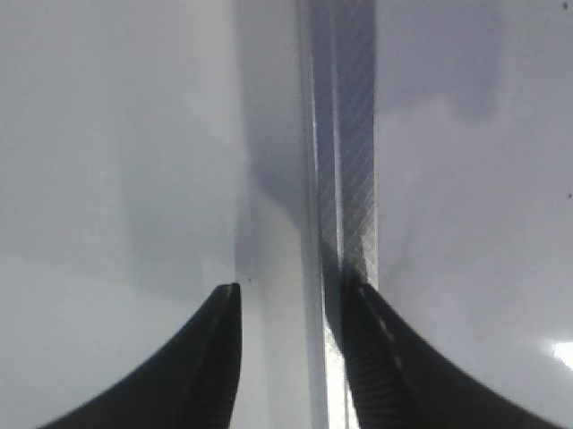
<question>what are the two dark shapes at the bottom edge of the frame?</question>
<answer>The gripper's fingers</answer>
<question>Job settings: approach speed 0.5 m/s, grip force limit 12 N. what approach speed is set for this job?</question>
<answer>0.5 m/s</answer>
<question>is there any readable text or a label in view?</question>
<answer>No, there's no text or label visible.</answer>
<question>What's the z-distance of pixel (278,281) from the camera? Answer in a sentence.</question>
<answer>Pixel (278,281) sits about 13.2 cm away.</answer>
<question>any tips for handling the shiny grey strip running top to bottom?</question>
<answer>Approach it slowly and close gently, so the smooth surface doesn't get scratched or slip.</answer>
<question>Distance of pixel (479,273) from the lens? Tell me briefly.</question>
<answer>Depth: 12.9 cm.</answer>
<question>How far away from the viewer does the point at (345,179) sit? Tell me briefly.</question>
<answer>Roughly 11.7 cm from the viewpoint.</answer>
